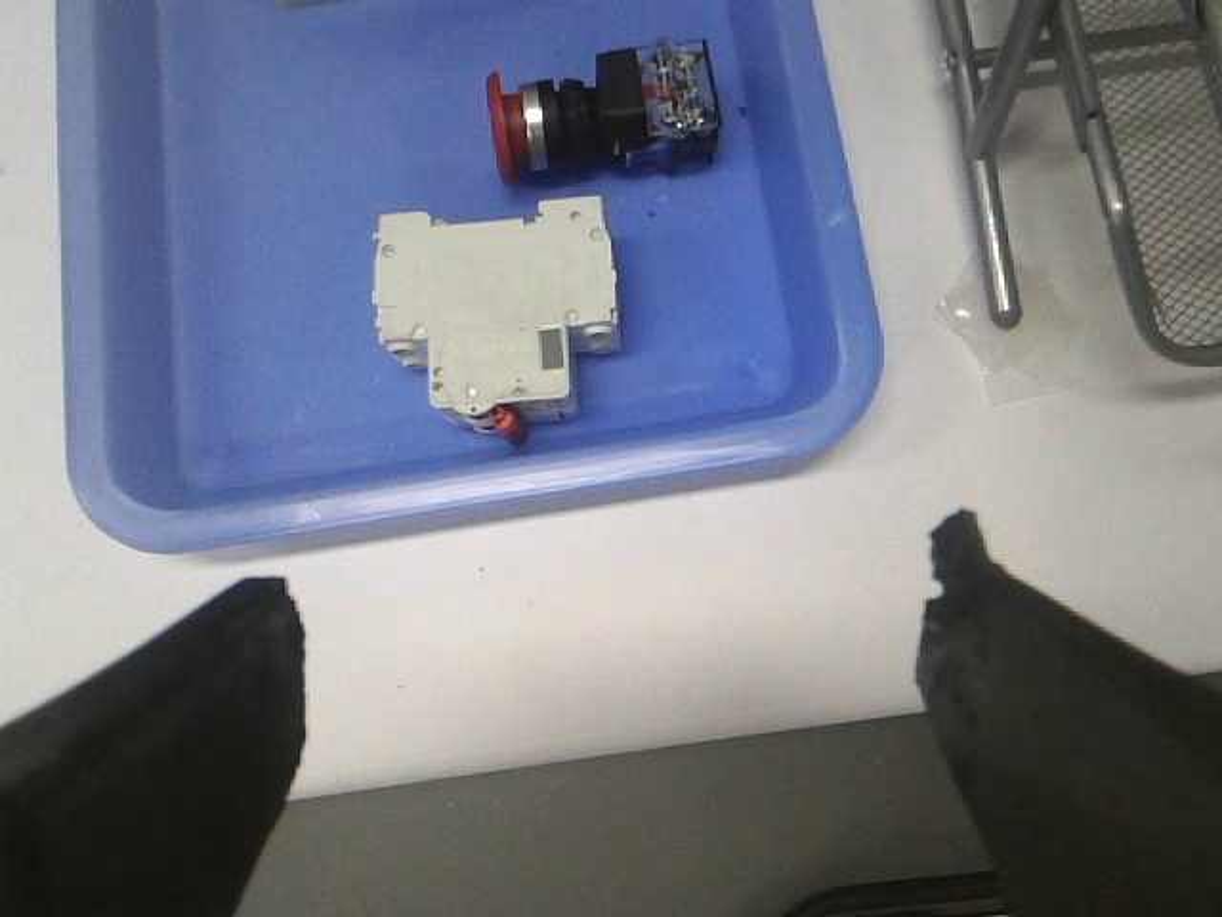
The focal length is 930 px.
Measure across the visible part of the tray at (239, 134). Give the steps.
Physical size ~ 26.2 cm
Edges: (65, 277), (863, 259)
Apparent size = sqrt((863 - 65)**2 + (277 - 259)**2) = 798 px
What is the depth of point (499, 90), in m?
0.312
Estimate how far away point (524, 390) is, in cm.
28.9
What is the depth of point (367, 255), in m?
0.340
